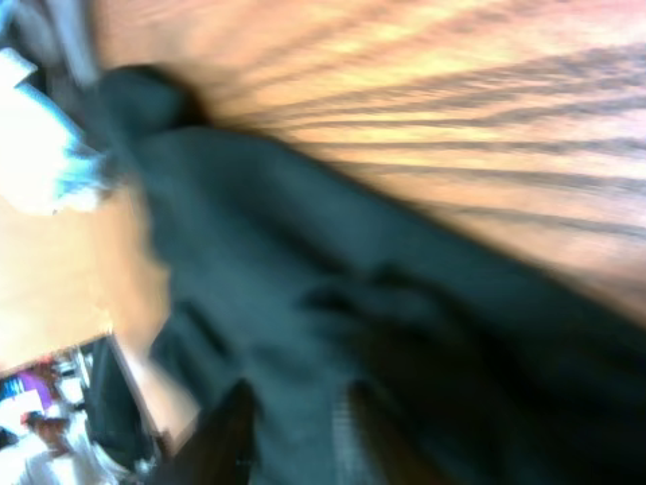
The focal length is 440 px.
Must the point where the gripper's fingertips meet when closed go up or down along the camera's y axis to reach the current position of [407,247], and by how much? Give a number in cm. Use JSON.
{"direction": "up", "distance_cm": 3.3}

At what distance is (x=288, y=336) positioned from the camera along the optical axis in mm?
173

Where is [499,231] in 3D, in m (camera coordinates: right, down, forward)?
(0.041, -0.003, 0.104)

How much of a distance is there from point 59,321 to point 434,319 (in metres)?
0.93

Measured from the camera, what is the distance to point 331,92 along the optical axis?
0.14 meters

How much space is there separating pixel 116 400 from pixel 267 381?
1851 mm

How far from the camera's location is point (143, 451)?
1.73 meters

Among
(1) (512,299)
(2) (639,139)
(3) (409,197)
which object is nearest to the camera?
(2) (639,139)

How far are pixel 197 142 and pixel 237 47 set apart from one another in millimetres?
44

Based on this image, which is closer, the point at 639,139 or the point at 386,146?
the point at 639,139

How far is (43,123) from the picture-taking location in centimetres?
39.7

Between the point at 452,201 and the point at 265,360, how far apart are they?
0.394 feet

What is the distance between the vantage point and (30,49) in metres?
0.40

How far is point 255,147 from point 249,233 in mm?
36

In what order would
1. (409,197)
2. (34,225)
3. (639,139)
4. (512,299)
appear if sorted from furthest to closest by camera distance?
(34,225)
(409,197)
(512,299)
(639,139)

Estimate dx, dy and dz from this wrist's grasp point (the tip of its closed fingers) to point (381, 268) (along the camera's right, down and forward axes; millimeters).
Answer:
(24, -26, 42)

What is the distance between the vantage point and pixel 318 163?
15.6cm

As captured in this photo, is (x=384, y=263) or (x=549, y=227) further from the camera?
(x=384, y=263)

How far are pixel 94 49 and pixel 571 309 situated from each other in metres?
0.45

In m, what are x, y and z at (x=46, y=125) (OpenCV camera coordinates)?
(-0.264, -0.111, 0.398)

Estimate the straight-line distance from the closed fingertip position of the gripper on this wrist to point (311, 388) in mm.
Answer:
80

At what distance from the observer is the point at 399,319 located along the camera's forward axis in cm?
13.1

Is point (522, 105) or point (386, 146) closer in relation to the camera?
point (522, 105)

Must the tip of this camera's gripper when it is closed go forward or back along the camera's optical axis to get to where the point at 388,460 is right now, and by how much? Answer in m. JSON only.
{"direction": "back", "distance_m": 0.035}

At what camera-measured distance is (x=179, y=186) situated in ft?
0.64

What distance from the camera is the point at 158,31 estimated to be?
260 mm

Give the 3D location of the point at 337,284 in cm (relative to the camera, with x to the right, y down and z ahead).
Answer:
(0.5, 1.4, 15.0)
